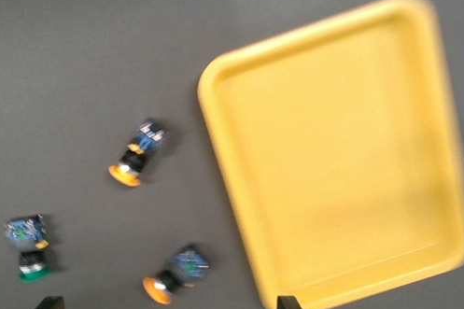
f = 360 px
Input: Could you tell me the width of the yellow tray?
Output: 29.6 cm
